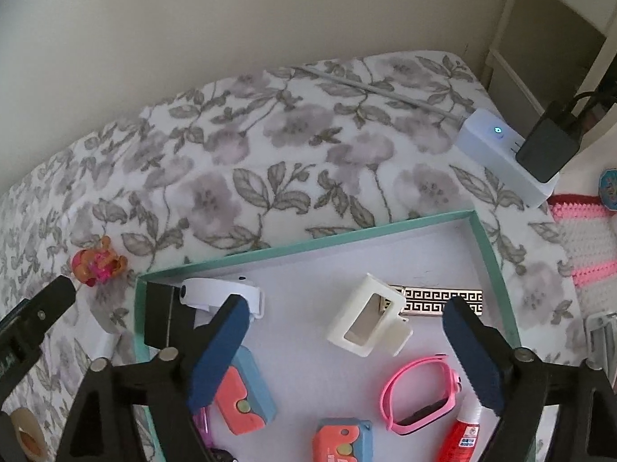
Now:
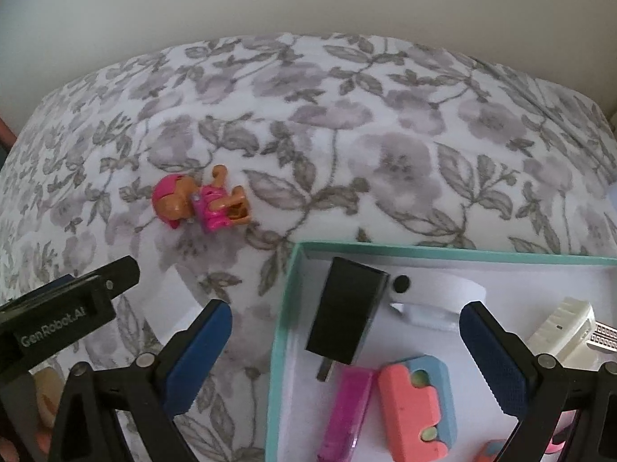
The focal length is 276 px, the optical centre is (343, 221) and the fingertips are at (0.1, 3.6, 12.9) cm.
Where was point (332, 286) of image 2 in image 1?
[148, 301]
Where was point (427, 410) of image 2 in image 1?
[233, 386]
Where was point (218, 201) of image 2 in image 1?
[101, 262]
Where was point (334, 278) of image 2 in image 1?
[149, 296]
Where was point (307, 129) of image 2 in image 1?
[149, 193]
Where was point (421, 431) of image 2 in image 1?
[235, 404]
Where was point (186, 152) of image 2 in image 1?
[90, 231]
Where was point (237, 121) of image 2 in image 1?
[113, 199]
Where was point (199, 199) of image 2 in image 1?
[92, 263]
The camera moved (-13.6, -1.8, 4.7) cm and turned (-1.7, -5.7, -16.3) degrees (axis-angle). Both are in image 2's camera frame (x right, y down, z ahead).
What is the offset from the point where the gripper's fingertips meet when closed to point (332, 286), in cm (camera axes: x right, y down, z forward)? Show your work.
In image 1: (148, 301)
Lens distortion: too large to triangulate
Estimated depth ≈ 13.2 cm
Right of the camera = (x − centre x) × depth ÷ focal length = (332 − 343) × 13.2 ÷ 276 = -0.5 cm
Down from the camera = (y − centre y) × depth ÷ focal length = (286 − 221) × 13.2 ÷ 276 = 3.1 cm
Offset = (right, down, depth) − fingertips = (-0.5, 3.1, 13.2) − (0.1, 3.6, 12.9) = (-0.6, -0.5, 0.3) cm
Between the fingers? yes
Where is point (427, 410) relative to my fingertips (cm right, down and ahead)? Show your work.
In image 1: (233, 386)
Lens distortion: too large to triangulate
Estimated depth ≈ 12.0 cm
Right of the camera ≈ 4.6 cm
Down from the camera ≈ 10.4 cm
Offset = (right, down, depth) − fingertips = (4.6, 10.4, 12.0) − (0.1, 3.6, 12.9) = (4.5, 6.8, -0.9) cm
Between the fingers? no
